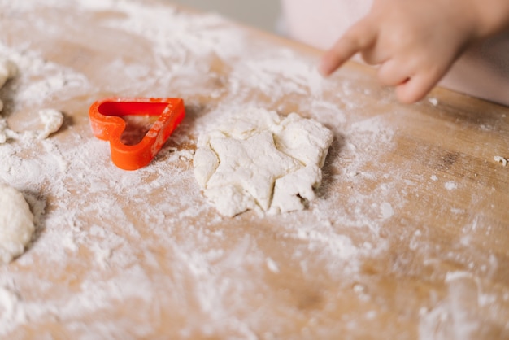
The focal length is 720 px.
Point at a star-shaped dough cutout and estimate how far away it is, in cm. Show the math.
Location: (250, 167)
Edges: (217, 167), (302, 166)
Size in pixels = √((302 - 217)² + (167 - 166)²) = 85 px
True size ≈ 5.7 cm
Depth = focal length × true size / size in pixels = 720 × 5.7 / 85 = 48.3 cm
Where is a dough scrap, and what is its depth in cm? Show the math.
Location: (262, 162)
Edges: (195, 175), (327, 149)
Size in pixels = √((327 - 195)² + (175 - 149)²) = 135 px
True size ≈ 9.0 cm
Depth = focal length × true size / size in pixels = 720 × 9.0 / 135 = 48.0 cm
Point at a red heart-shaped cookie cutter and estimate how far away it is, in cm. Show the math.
Location: (117, 126)
Edges: (93, 133), (183, 118)
Size in pixels = √((183 - 93)² + (133 - 118)²) = 91 px
True size ≈ 6.3 cm
Depth = focal length × true size / size in pixels = 720 × 6.3 / 91 = 49.8 cm
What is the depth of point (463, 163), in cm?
49.9
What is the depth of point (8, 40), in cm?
59.5
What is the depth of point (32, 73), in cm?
56.2
